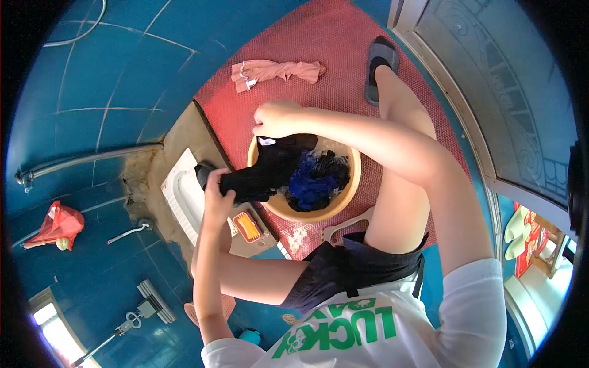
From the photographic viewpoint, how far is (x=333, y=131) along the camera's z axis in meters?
0.25

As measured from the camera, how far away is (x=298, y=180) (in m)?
0.64

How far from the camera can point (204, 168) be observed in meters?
0.74

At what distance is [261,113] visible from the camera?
293mm

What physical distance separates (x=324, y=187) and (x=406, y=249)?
13.96 inches

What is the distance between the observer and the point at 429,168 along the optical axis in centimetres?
17.9

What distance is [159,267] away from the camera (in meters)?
0.91

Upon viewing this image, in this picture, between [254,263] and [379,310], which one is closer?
[379,310]

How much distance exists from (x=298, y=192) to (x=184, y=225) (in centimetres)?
71.8

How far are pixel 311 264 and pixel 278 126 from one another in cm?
35.0

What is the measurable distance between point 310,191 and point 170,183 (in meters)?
0.81

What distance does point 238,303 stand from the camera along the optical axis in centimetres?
99.5

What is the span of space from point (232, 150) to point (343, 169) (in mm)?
481

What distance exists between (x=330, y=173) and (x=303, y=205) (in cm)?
14.2

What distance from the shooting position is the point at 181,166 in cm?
87.4

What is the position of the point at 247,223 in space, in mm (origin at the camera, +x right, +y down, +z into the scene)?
(-203, 151, 784)

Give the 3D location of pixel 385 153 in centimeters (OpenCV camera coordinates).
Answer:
(11.6, -4.5, 21.8)

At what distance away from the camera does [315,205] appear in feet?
2.11

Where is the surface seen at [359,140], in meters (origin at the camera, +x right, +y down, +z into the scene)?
(0.087, -0.064, 0.234)
